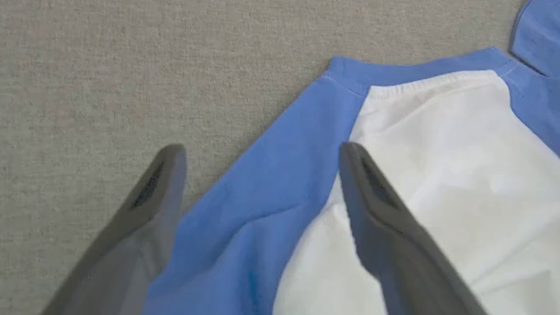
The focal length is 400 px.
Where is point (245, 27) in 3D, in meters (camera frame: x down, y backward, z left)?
(-0.082, -0.240, 0.021)

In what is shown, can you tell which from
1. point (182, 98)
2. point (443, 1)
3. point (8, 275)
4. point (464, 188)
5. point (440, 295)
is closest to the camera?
point (440, 295)

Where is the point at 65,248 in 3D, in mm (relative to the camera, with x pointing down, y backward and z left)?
(43, -182, 101)

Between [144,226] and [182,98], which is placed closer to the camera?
[144,226]

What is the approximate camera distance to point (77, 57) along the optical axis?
201 mm

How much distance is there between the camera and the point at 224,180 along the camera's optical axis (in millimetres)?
201

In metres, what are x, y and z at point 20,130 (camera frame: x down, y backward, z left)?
(-0.013, -0.184, 0.129)

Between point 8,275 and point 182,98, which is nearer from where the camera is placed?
point 8,275

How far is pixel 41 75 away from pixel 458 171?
242mm

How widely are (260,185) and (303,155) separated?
0.03 meters

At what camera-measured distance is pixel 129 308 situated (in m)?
0.07

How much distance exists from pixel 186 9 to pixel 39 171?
0.12 m

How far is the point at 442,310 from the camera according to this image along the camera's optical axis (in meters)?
0.07

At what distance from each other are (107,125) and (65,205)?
4.4 cm

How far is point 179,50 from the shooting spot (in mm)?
222

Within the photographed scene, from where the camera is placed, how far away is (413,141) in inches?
9.60

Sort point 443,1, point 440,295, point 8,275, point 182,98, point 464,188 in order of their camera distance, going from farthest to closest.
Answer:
point 443,1 > point 464,188 > point 182,98 > point 8,275 > point 440,295

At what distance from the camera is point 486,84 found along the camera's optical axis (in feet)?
0.91

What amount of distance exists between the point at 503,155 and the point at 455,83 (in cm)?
5.5

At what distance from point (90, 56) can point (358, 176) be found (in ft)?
0.57

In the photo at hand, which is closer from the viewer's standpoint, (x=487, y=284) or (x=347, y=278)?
(x=347, y=278)

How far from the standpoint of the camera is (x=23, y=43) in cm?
19.3

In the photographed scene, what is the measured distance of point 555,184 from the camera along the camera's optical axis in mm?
267
